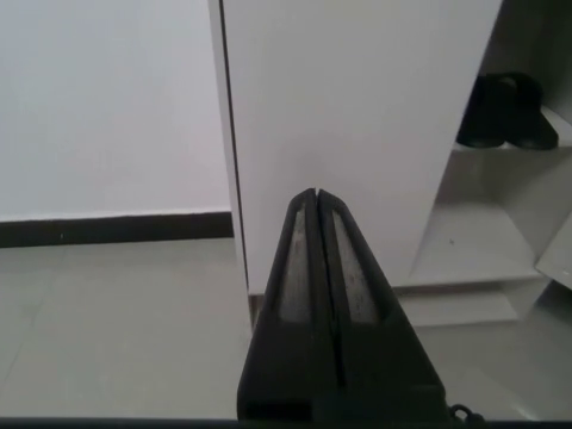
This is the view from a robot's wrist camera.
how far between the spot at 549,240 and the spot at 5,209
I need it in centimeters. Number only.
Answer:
92.5
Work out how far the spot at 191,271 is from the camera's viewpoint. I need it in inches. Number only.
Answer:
29.2
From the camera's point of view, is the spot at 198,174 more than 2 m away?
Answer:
No
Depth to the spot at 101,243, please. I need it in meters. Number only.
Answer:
0.778
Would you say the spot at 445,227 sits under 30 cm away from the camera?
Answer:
No
